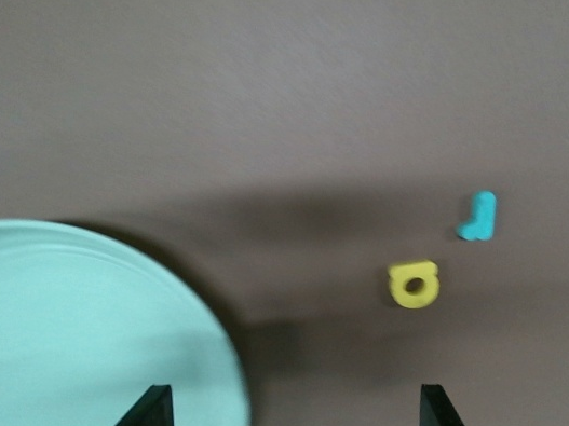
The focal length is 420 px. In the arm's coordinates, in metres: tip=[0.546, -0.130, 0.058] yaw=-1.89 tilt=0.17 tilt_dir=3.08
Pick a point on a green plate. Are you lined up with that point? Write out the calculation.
Green plate: pixel (72, 329)
Spot straight below the gripper: (299, 318)
Gap right in the picture ≈ -0.119 m
Gap up in the picture ≈ 0.001 m
Picture right, in the arm's axes = (cos(yaw), sin(yaw)) = (cos(-1.89), sin(-1.89)) = (-0.314, -0.949)
Picture up, in the arm's axes = (-sin(yaw), cos(yaw)) = (0.949, -0.314)
Move = gap right · picture right + gap up · picture up = -0.119 · (-0.314, -0.949) + 0.001 · (0.949, -0.314) = (0.038, 0.113) m
New position = tip + move = (0.546, -0.130) + (0.038, 0.113) = (0.584, -0.017) m
Distance to move = √(0.038² + 0.113²) = 0.119 m
Lined up (within 0.02 m)? 0.119 ≥ 0.02, so no
